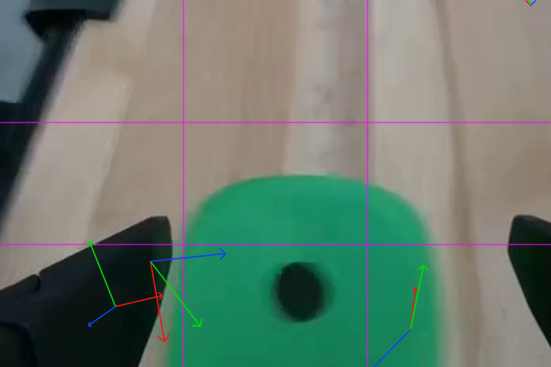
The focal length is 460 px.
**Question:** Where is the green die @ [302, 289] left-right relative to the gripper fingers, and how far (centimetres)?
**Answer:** 0.9 centimetres left or so.

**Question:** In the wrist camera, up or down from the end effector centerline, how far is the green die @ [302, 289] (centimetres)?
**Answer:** The green die @ [302, 289] is 1.6 centimetres down.

